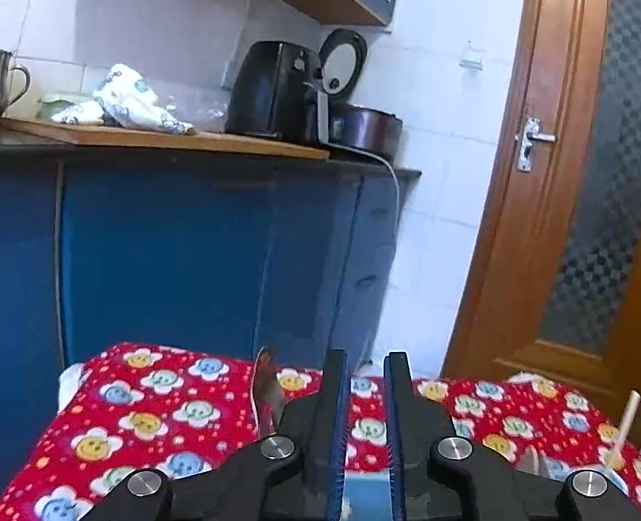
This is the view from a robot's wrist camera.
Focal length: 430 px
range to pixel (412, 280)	157.4 centimeters.
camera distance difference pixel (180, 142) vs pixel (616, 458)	24.4 centimeters.
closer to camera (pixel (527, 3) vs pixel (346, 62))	Pixel (527, 3).
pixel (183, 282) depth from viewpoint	72.1 centimeters.
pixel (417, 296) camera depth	157.2 centimeters.
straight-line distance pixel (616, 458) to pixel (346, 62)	146.6 centimeters.
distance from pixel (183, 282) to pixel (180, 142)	24.8 centimeters.
